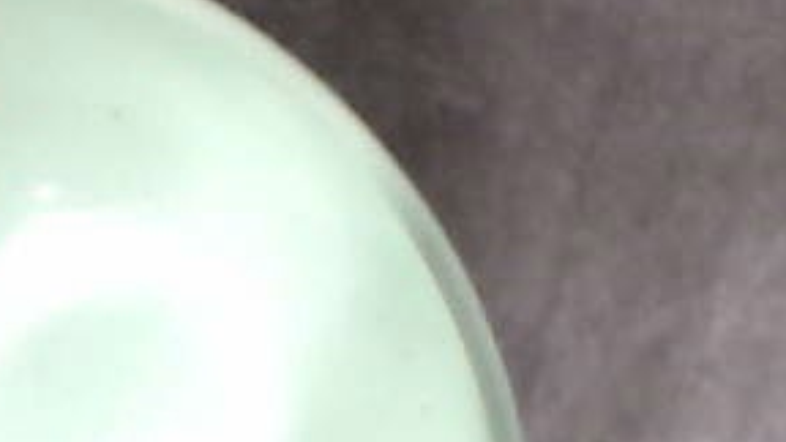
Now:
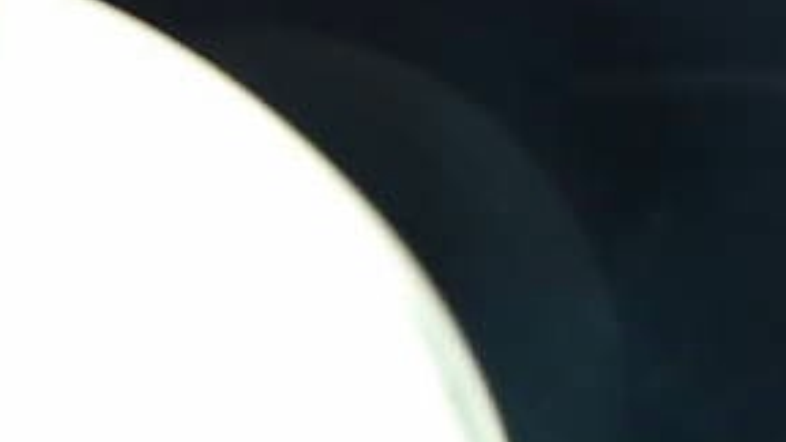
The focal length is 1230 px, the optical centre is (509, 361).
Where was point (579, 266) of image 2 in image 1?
out of view
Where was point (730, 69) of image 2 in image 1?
out of view
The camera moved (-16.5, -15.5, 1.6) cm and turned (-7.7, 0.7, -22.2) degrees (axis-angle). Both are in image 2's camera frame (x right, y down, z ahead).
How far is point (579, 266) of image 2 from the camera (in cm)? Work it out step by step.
Same point in image 1: out of view, so can't triangulate
Depth by eye ≈ 16.2 cm
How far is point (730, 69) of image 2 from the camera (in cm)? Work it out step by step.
Same point in image 1: out of view, so can't triangulate
Depth by eye ≈ 15.4 cm
